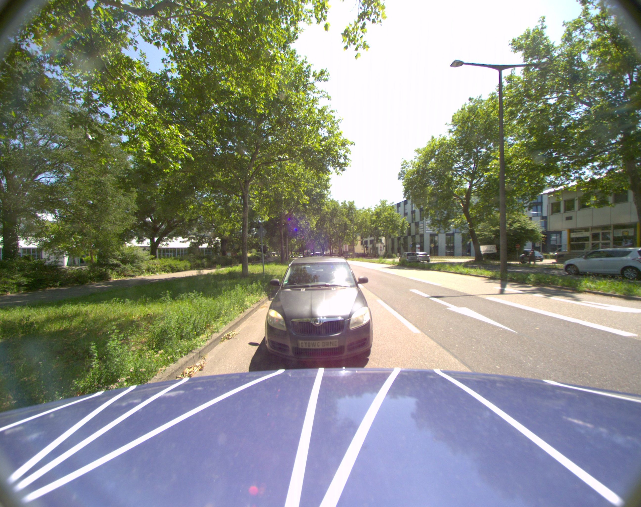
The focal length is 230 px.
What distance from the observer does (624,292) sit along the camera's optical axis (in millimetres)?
6834

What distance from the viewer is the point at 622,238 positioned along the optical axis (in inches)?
866

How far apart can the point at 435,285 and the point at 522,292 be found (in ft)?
10.3

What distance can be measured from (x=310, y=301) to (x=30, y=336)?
5.27 m

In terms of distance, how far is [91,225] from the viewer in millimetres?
13093

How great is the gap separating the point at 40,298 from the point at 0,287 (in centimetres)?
161

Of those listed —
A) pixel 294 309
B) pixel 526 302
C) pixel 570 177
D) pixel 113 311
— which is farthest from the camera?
pixel 570 177

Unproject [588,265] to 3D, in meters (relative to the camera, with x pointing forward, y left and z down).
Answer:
(12.07, -14.32, 0.52)

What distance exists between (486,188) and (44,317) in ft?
105

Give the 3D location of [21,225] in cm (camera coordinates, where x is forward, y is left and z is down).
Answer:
(1225, 1633, -167)

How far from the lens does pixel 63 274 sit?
11.0 m

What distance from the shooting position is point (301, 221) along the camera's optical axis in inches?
1450

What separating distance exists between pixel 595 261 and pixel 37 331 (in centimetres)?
2120

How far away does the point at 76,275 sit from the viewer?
11294 mm

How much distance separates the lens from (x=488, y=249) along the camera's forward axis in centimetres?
3522

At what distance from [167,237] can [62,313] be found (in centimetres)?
3042

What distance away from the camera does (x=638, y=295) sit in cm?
651

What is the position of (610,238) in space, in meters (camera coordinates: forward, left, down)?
(22.92, -29.39, -1.82)

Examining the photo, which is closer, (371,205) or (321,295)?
(321,295)

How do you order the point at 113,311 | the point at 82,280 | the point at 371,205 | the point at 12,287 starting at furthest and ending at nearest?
the point at 371,205, the point at 82,280, the point at 12,287, the point at 113,311

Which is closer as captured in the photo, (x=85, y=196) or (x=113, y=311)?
(x=113, y=311)

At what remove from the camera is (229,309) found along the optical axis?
5279 millimetres

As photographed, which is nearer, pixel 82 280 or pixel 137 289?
pixel 137 289
